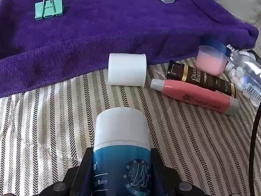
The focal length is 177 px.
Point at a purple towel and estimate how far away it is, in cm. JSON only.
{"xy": [96, 29], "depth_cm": 19.6}
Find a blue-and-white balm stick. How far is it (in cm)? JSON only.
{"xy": [121, 167], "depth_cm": 8.6}
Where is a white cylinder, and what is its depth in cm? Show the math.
Pixel: (127, 69)
Edge pixels: (108, 69), (146, 70)
Span in the image = sqrt((146 - 108)^2 + (70 - 69)^2) = 38 px
True span: about 3.1 cm
Depth = focal length * true span / span in the image = 177 * 3.1 / 38 = 14.4 cm
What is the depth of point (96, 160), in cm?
9.4
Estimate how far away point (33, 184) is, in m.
0.109
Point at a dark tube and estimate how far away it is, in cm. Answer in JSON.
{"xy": [202, 79], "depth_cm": 15.8}
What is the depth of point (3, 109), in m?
0.140
